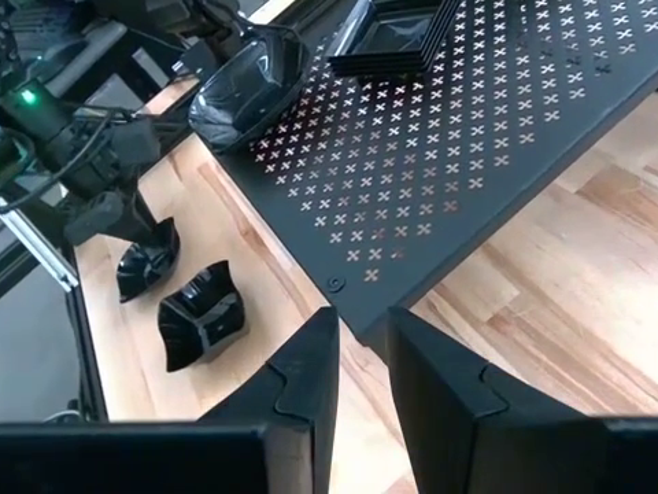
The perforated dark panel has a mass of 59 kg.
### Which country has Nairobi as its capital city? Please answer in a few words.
Kenya

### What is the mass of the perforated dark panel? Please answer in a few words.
59 kg

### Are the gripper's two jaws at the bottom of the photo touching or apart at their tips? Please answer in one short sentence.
The tips of the two jaws are apart.

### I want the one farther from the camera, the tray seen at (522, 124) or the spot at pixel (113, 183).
the spot at pixel (113, 183)

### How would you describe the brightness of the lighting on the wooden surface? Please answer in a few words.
Bright and well lit

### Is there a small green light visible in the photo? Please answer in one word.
Yes

